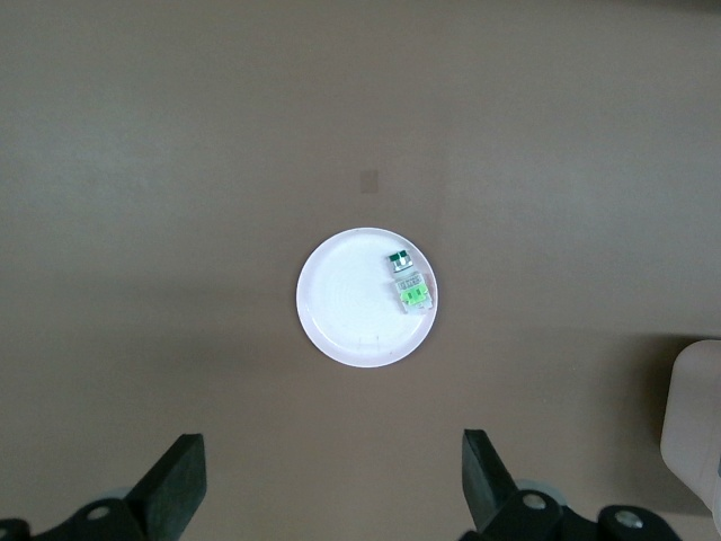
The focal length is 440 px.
What is the distance between the spot at (580, 80) and the pale pink plate at (350, 304), measured point to point?
A: 41.6 cm
B: 95.4 cm
C: 63.0 cm
Answer: A
How far does the box at (693, 417) sit from the spot at (686, 194)?
A: 53.9 cm
B: 28.6 cm
Answer: B
I need the actual distance from the spot at (138, 433) to the spot at (642, 365), not the on-screen one.
A: 36.4 cm
B: 70.6 cm
Answer: B
What's the distance to the pale pink plate at (350, 304) from the camera position?
A: 32.5 cm
B: 58.4 cm
Answer: B
Please estimate how far the spot at (1, 410) lies from the spot at (108, 153).
A: 16.0 cm
B: 38.8 cm
C: 60.6 cm
D: 24.9 cm
Answer: B
